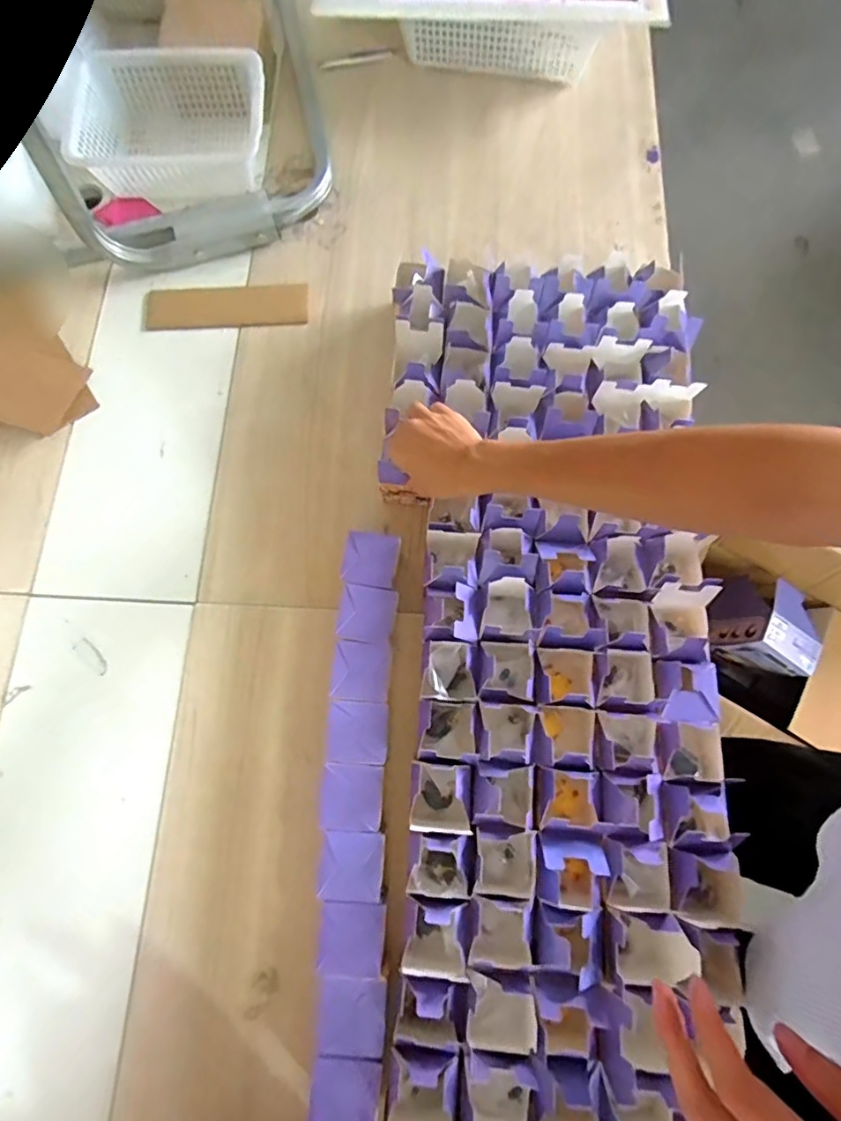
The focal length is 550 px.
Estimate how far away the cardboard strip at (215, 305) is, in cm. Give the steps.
Endpoints: (143, 311), (308, 305)
Physical size ≈ 23.1 cm
Apparent size = √((308 - 143)² + (311 - 305)²) = 165 px
Distance = focal length · physical size / apparent size = 550 · 23.1 / 165 = 77.0 cm
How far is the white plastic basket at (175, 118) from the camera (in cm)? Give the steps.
Endpoints: (64, 132), (263, 132)
Physical size ≈ 28.6 cm
Apparent size = 263 - 64 = 199 px
Distance = focal length · physical size / apparent size = 550 · 28.6 / 199 = 79.0 cm
